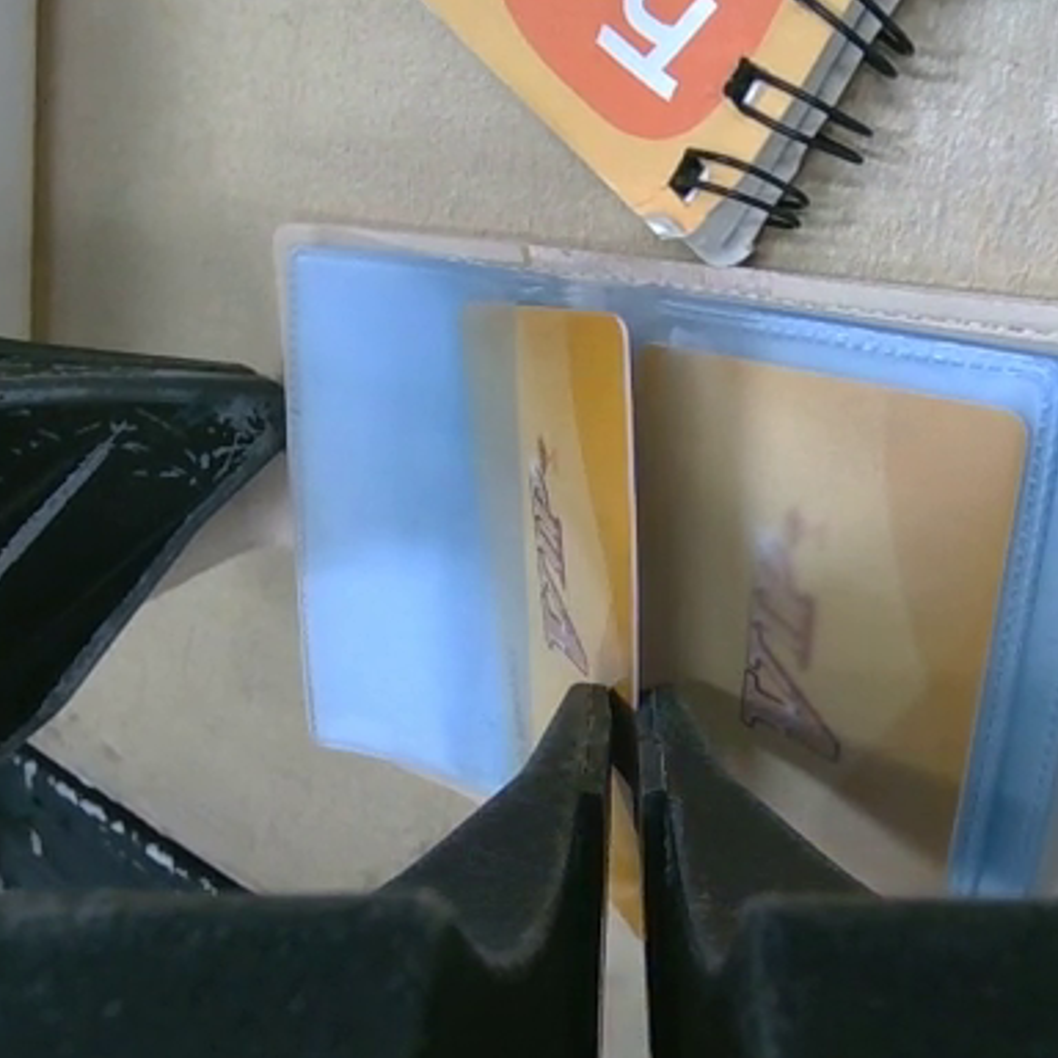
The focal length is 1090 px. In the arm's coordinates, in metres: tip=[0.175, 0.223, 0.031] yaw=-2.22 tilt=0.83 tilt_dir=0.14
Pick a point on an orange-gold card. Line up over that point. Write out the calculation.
Orange-gold card: pixel (827, 519)
Where the gripper would land: (717, 655)
Offset right in the image ≈ 0.023 m
Offset up in the image ≈ 0.028 m
Image right, in the arm's axes = (cos(yaw), sin(yaw)) = (cos(-2.22), sin(-2.22)) = (-0.605, -0.797)
Image up, in the arm's axes = (-sin(yaw), cos(yaw)) = (0.797, -0.605)
Move = offset right * image right + offset up * image up = 0.023 * (-0.605, -0.797) + 0.028 * (0.797, -0.605) = (0.008, -0.035) m
Goal = tip + move = (0.175, 0.223) + (0.008, -0.035) = (0.183, 0.188) m
Length of the move = sqrt(0.008^2 + (-0.035)^2) = 0.036 m
Lined up to begin with (within 0.02 m)? 0.036 >= 0.02, so no
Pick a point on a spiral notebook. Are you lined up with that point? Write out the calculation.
Spiral notebook: pixel (687, 45)
Where the gripper would land: (717, 655)
Offset right in the image ≈ 0.004 m
Offset up in the image ≈ 0.083 m
Image right, in the arm's axes = (cos(yaw), sin(yaw)) = (cos(-2.22), sin(-2.22)) = (-0.605, -0.797)
Image up, in the arm's axes = (-sin(yaw), cos(yaw)) = (0.797, -0.605)
Move = offset right * image right + offset up * image up = 0.004 * (-0.605, -0.797) + 0.083 * (0.797, -0.605) = (0.064, -0.053) m
Goal = tip + move = (0.175, 0.223) + (0.064, -0.053) = (0.239, 0.170) m
Length of the move = sqrt(0.064^2 + (-0.053)^2) = 0.083 m
Lined up (within 0.02 m)? 0.083 >= 0.02, so no
